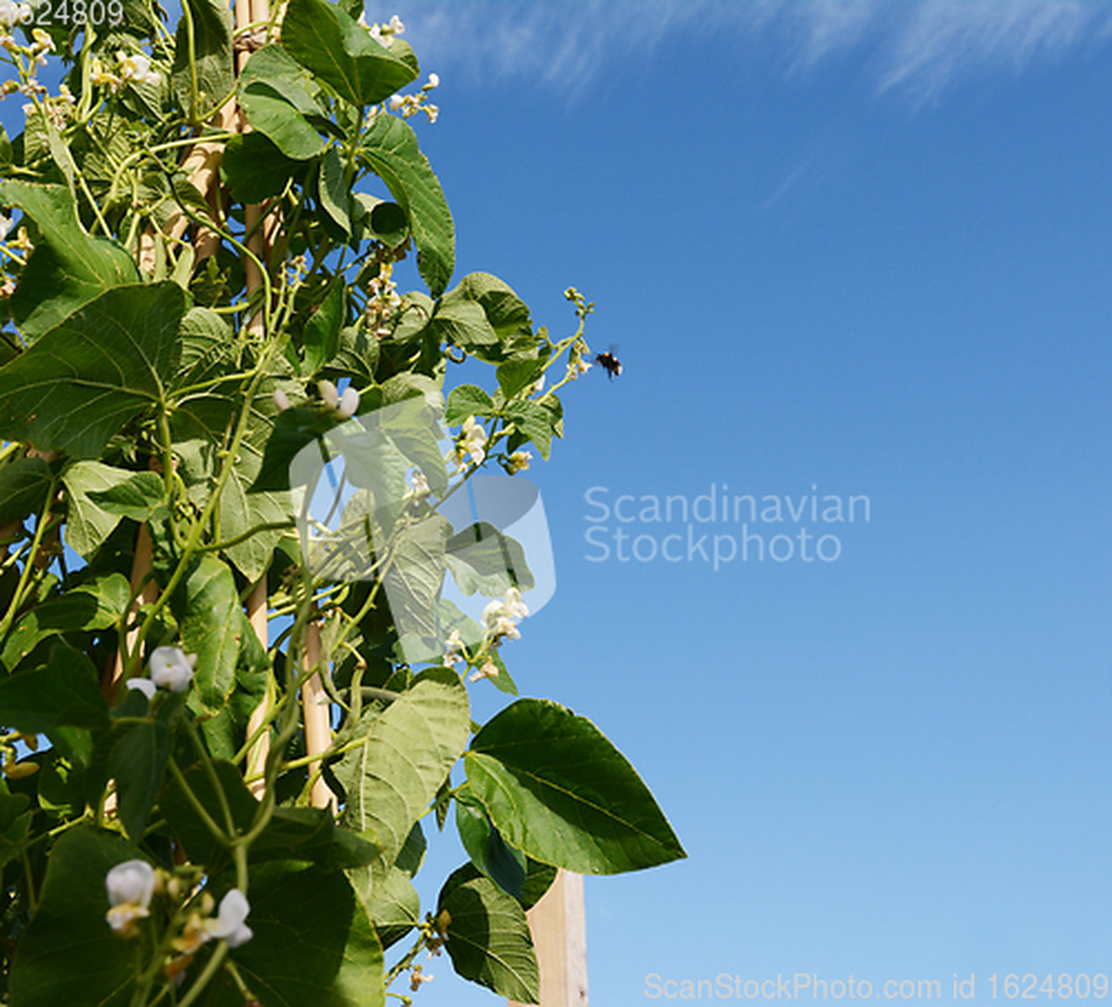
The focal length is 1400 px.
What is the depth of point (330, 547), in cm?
80.9
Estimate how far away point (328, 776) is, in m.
0.742
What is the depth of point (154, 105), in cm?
88.1
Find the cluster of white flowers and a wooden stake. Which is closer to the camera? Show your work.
Cluster of white flowers: pixel (196, 930), depth ≈ 51.3 cm
Wooden stake: pixel (261, 710), depth ≈ 74.0 cm
Comparison: 51.3 < 74.0
Closer: cluster of white flowers
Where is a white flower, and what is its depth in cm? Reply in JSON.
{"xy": [130, 894], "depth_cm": 51.0}
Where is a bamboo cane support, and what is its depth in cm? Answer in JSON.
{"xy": [316, 716], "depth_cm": 77.0}
